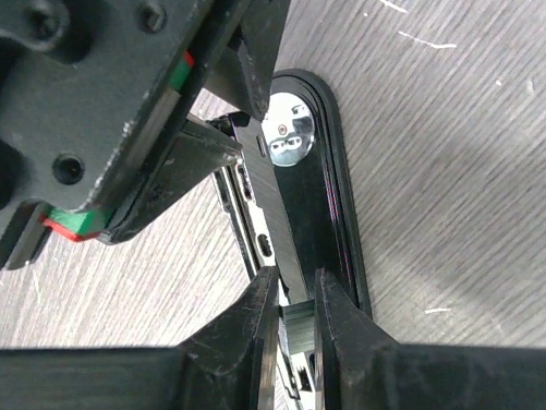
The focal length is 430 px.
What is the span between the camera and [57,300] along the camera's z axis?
1.043 ft

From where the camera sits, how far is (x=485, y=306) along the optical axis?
148 mm

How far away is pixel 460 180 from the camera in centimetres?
14.5

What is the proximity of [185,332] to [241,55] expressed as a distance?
0.197 m

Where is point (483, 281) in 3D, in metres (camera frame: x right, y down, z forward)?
(0.075, 0.027, 0.147)

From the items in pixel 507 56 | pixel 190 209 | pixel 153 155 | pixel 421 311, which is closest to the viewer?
pixel 153 155

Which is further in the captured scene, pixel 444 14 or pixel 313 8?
pixel 313 8

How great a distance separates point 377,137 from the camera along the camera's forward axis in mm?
160

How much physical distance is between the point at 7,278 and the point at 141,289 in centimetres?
16.9

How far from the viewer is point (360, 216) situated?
169 millimetres

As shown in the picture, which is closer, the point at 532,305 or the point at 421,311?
the point at 532,305

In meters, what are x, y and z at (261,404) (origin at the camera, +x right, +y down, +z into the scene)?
(-0.002, 0.037, 0.078)

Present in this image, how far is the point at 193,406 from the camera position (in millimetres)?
42

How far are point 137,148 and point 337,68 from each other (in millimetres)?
124

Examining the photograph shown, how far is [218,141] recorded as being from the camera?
0.327 feet

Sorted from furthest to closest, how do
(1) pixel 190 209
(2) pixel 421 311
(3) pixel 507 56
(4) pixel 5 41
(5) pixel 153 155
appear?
(1) pixel 190 209, (2) pixel 421 311, (3) pixel 507 56, (5) pixel 153 155, (4) pixel 5 41

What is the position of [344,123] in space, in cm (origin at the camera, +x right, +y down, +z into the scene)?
(2.8, -3.1, 16.6)

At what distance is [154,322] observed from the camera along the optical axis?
258 millimetres

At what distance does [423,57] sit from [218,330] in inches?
4.51

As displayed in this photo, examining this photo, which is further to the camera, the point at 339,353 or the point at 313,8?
the point at 313,8

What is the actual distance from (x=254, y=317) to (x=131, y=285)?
0.622ft

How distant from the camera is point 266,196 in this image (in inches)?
6.29

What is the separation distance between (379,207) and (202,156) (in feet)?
0.299
